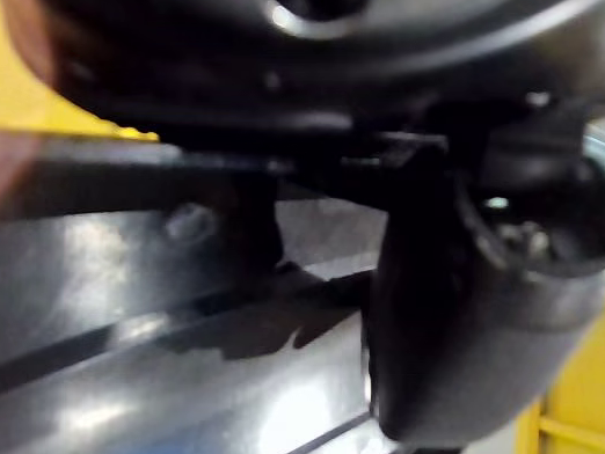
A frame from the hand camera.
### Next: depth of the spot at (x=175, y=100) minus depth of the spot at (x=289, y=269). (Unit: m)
About -0.047 m

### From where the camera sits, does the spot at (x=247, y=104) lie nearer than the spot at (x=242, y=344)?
Yes

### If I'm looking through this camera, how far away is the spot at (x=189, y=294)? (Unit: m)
About 0.084 m

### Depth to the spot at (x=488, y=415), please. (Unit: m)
About 0.066 m

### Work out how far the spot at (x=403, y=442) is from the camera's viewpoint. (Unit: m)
About 0.080 m

